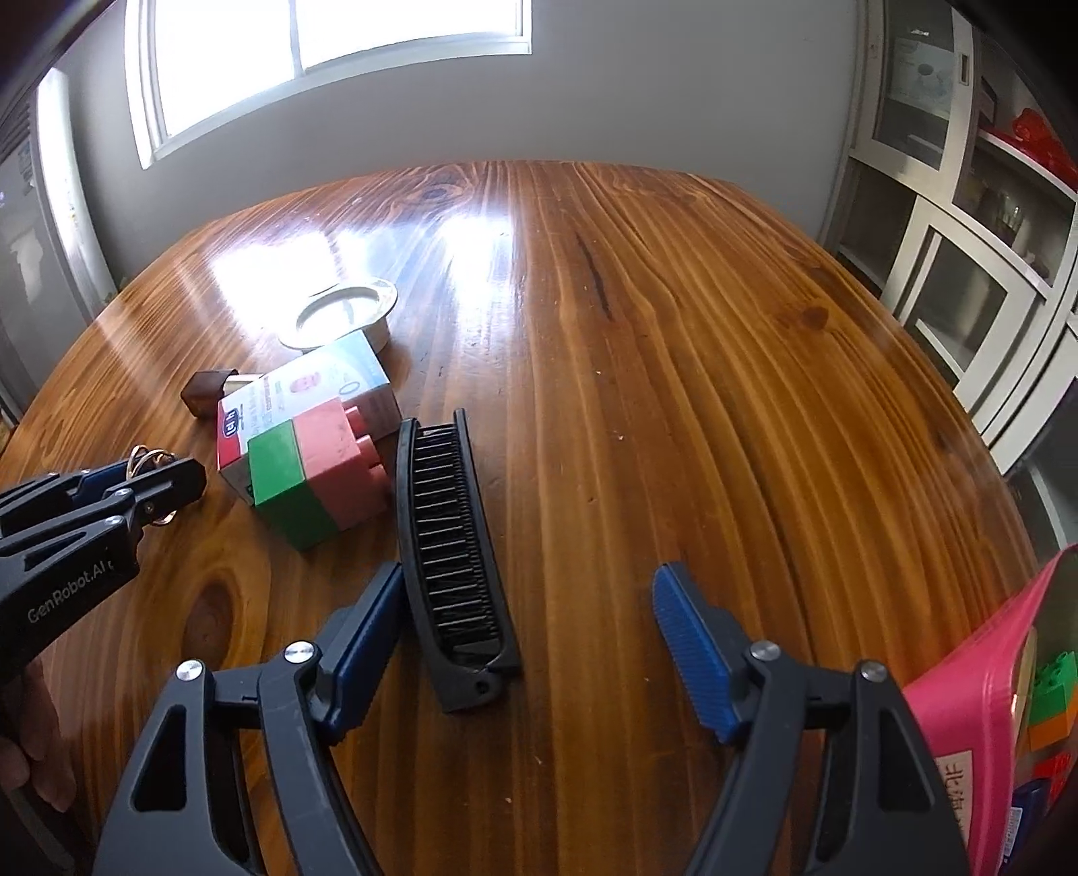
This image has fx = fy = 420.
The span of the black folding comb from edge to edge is 0.026 meters.
